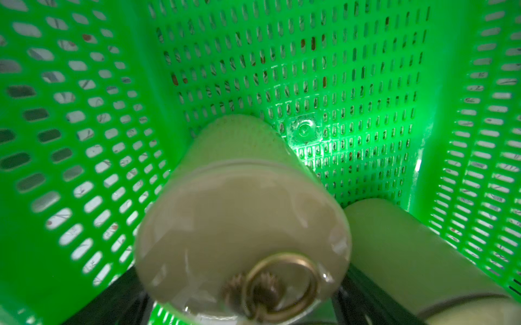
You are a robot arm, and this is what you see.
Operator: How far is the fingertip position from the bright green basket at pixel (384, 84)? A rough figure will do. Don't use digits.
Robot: fourteen centimetres
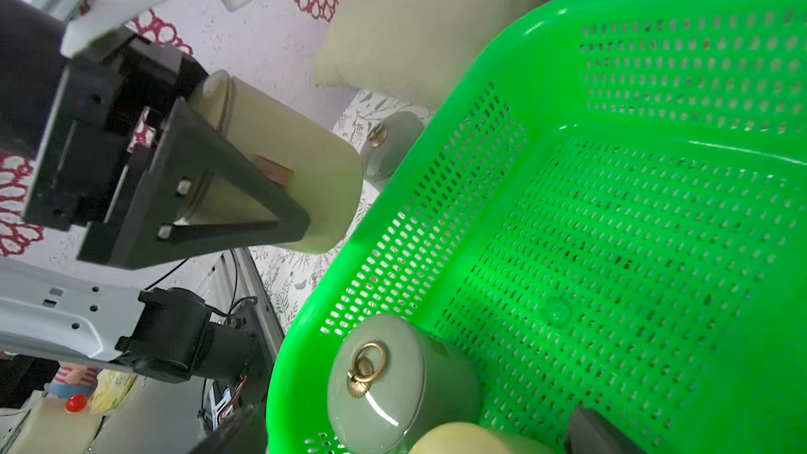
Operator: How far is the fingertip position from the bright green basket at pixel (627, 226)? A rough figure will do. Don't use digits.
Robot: twenty-three centimetres
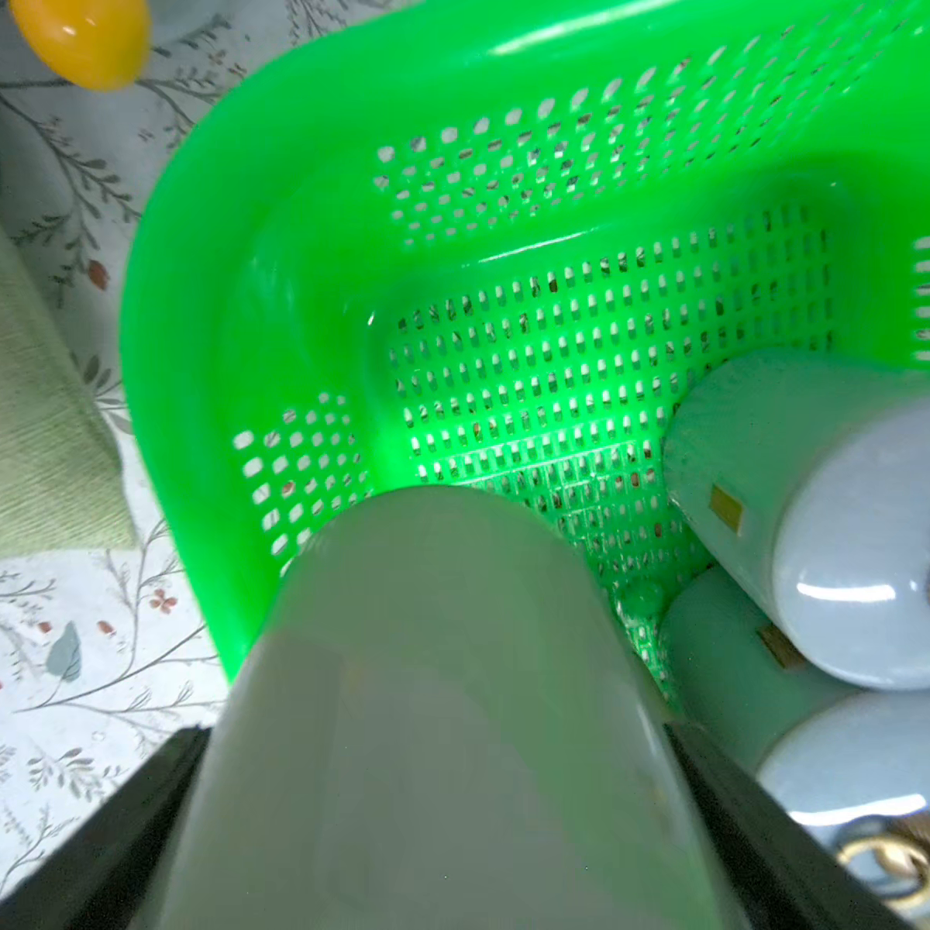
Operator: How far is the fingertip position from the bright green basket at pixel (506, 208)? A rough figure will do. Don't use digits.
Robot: fourteen centimetres
